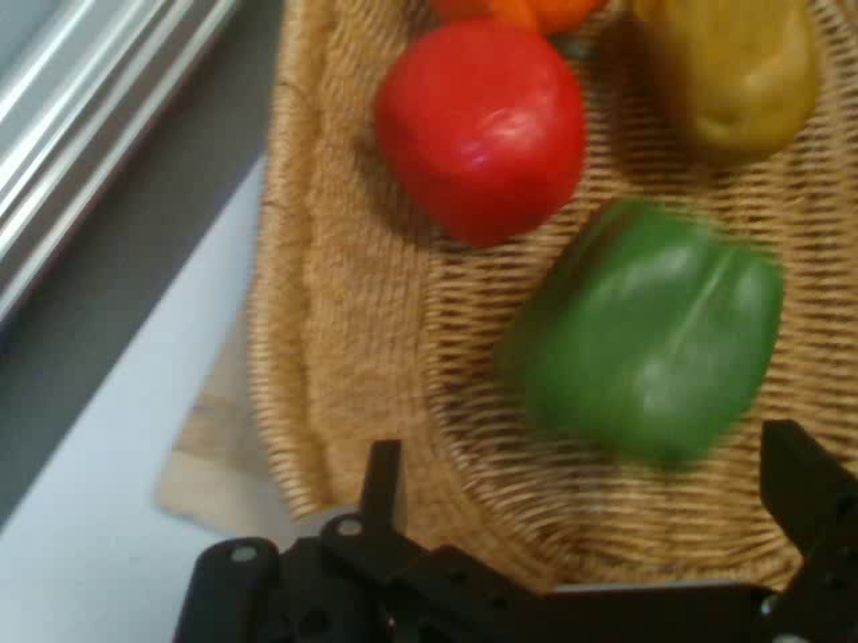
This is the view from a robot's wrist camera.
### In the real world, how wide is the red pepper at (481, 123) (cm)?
around 6.8 cm

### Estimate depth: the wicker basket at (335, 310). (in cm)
around 28.7 cm

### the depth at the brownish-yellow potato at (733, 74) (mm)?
around 278 mm

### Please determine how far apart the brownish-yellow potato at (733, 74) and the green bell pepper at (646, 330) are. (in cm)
around 10.5 cm

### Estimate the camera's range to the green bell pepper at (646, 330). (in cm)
around 23.3 cm

